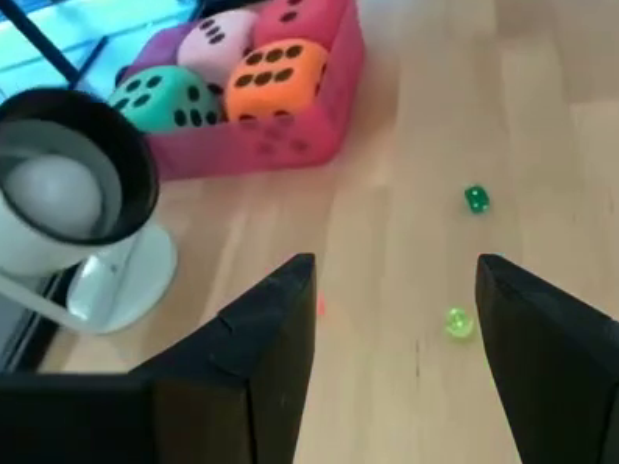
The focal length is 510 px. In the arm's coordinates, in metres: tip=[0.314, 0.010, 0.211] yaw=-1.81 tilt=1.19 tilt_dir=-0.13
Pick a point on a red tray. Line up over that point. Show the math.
Red tray: pixel (307, 137)
Going straight down, the gripper lands: below the picture
Gap right in the picture ≈ -0.088 m
Gap up in the picture ≈ 0.278 m
Picture right, in the arm's axes = (cos(yaw), sin(yaw)) = (cos(-1.81), sin(-1.81)) = (-0.237, -0.972)
Picture up, in the arm's axes = (-sin(yaw), cos(yaw)) = (0.972, -0.237)
Move = gap right · picture right + gap up · picture up = -0.088 · (-0.237, -0.972) + 0.278 · (0.972, -0.237) = (0.291, 0.020) m
New position = tip + move = (0.314, 0.010) + (0.291, 0.020) = (0.605, 0.030) m
Length of the move = √(0.291² + 0.020²) = 0.292 m
Already lined up (within 0.02 m)? 0.292 ≥ 0.02, so no
